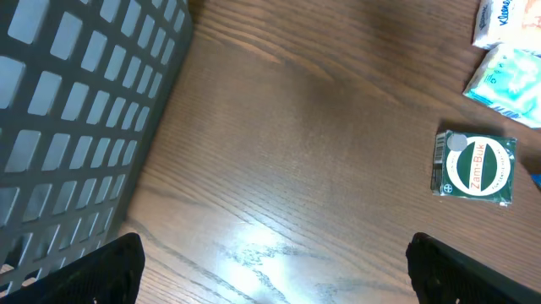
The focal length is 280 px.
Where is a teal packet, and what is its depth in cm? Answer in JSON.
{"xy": [504, 85], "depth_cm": 25.3}
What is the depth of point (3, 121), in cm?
14.0
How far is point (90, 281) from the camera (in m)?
0.068
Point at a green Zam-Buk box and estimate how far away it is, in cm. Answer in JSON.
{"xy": [474, 157], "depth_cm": 25.6}
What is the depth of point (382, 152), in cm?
29.1
